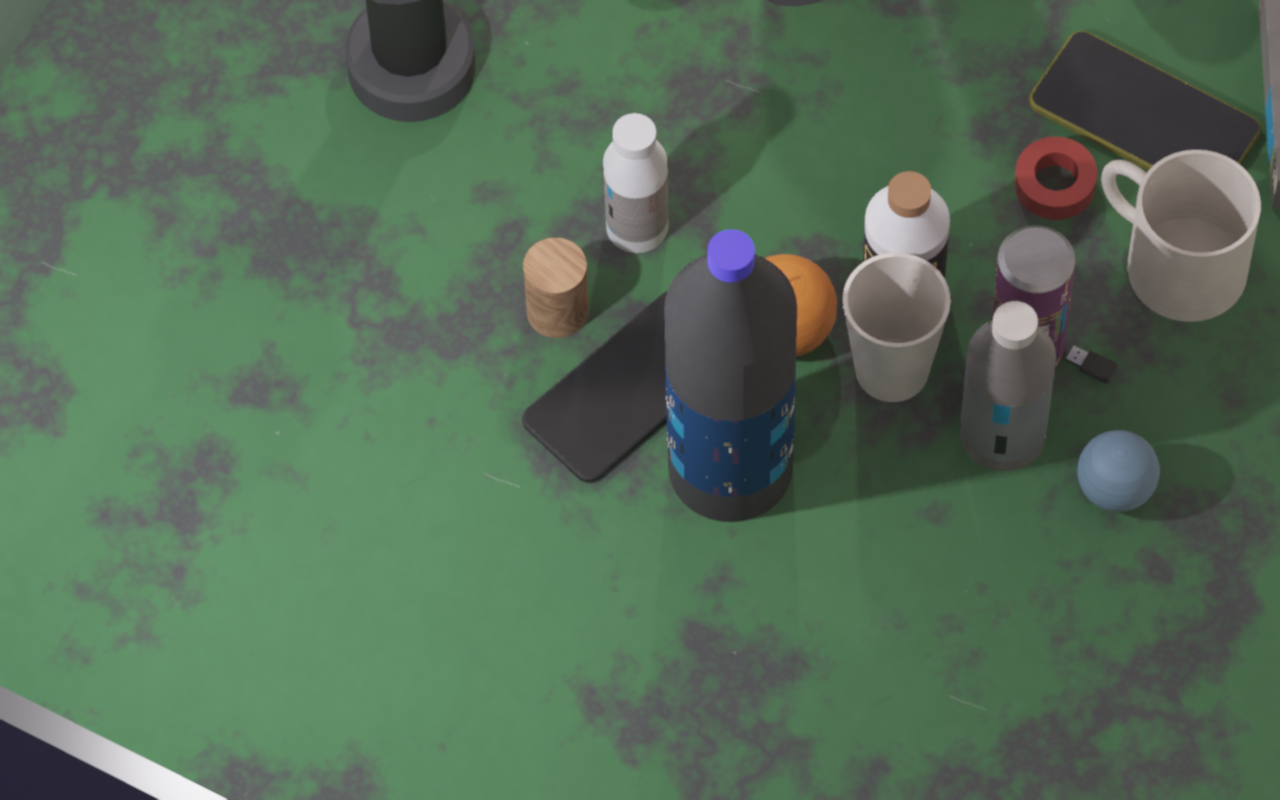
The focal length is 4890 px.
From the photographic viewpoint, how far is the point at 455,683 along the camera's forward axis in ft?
11.048

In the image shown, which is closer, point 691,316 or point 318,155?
point 691,316

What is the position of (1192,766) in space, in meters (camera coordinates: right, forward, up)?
(0.376, 3.331, -0.250)

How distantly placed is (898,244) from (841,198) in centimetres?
14.0

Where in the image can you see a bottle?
(636, 186)

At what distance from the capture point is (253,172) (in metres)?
3.558

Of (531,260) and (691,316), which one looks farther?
(531,260)

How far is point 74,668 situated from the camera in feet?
11.080

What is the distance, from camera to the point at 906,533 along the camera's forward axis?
3415 mm

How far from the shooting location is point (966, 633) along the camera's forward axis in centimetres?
337.9

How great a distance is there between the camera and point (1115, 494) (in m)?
3.380

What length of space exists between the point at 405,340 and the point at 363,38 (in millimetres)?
237

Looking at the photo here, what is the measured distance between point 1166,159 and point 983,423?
23.5 centimetres

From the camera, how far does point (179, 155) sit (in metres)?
3.566

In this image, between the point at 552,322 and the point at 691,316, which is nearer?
the point at 691,316

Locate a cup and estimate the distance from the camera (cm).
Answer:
(895, 323), 346.7 cm

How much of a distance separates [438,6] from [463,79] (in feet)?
0.259

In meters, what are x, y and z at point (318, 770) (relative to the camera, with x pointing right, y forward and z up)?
(-0.219, 3.339, -0.253)

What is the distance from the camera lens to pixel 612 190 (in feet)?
11.340
